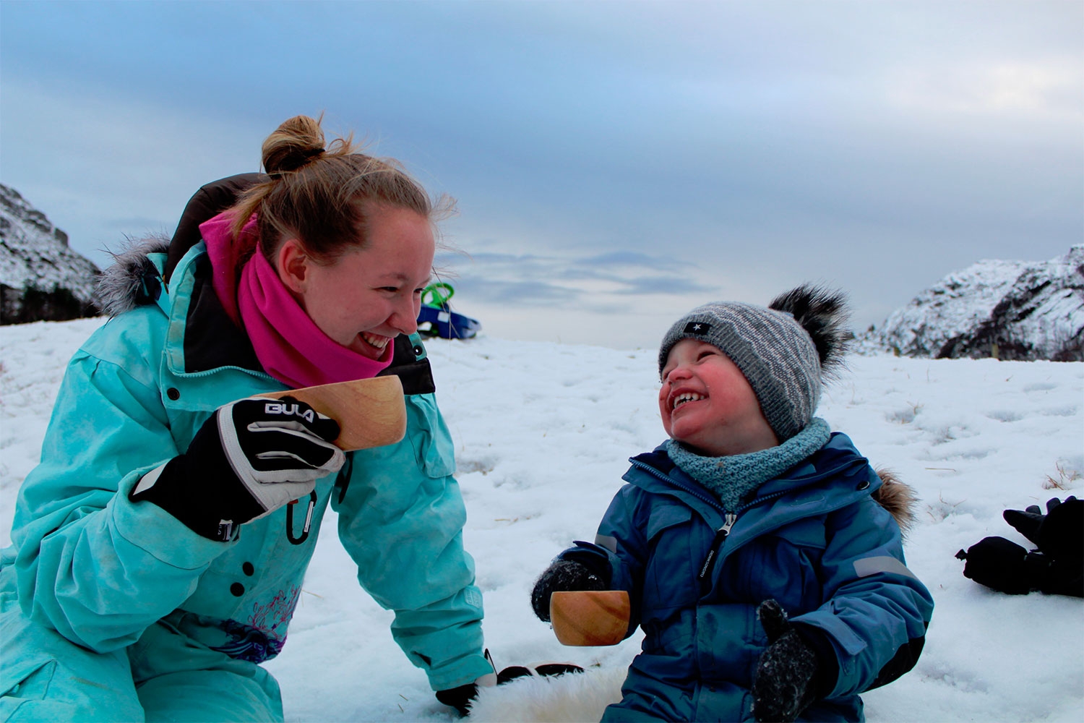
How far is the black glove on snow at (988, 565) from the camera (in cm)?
267.0
